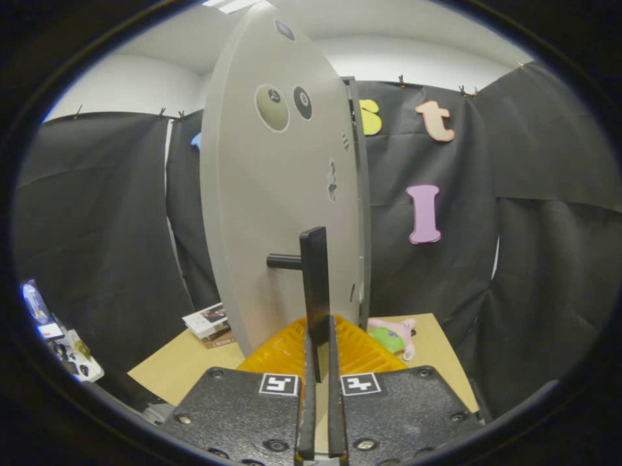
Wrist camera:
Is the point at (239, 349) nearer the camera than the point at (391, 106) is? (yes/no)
yes
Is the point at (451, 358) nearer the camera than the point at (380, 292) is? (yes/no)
yes
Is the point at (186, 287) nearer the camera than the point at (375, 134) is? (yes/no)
no
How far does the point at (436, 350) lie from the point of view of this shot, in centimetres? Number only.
16.6
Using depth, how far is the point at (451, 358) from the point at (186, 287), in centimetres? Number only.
46.1
